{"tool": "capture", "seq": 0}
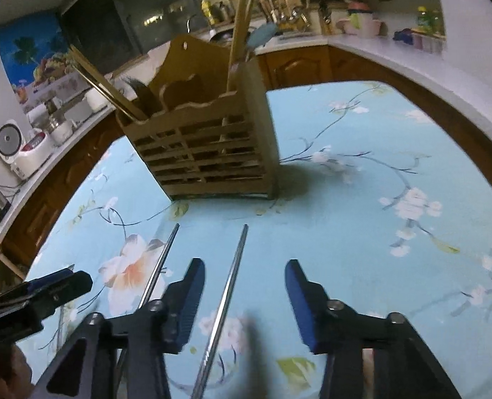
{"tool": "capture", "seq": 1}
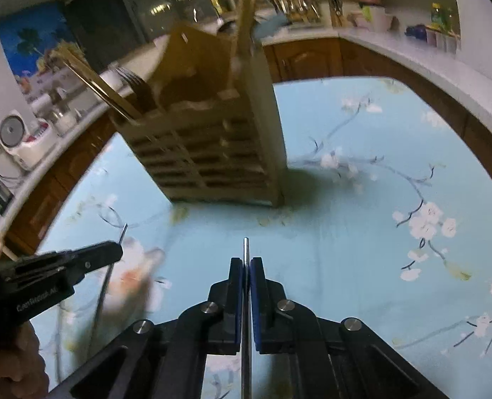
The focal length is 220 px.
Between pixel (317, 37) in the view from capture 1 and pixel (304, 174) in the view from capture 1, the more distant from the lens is pixel (317, 37) in the view from capture 1.
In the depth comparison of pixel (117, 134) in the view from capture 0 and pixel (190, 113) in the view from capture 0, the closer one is pixel (190, 113) in the view from capture 0.
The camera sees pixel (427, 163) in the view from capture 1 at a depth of 187 millimetres.
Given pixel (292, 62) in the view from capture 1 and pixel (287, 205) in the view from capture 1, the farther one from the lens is pixel (292, 62) in the view from capture 1.
